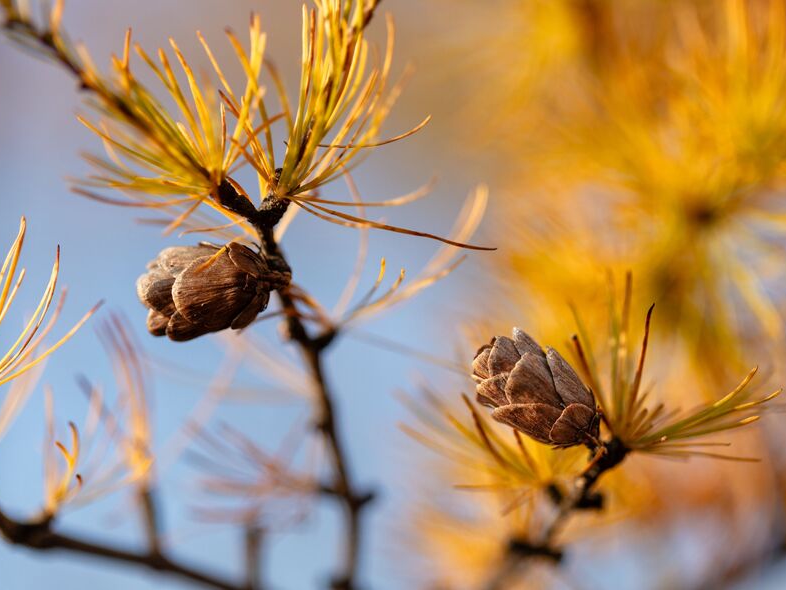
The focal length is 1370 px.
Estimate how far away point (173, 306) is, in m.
0.184
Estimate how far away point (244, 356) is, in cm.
25.8
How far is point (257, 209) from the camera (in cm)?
18.9
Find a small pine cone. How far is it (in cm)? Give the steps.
Pixel: (206, 289)
Opposite edges: (141, 301), (288, 274)
Apparent size = sqrt((288 - 141)**2 + (301 - 274)**2) = 149 px
Physical size ~ 2.0 cm
Depth = focal length * physical size / apparent size = 1370 * 2.0 / 149 = 18.4 cm
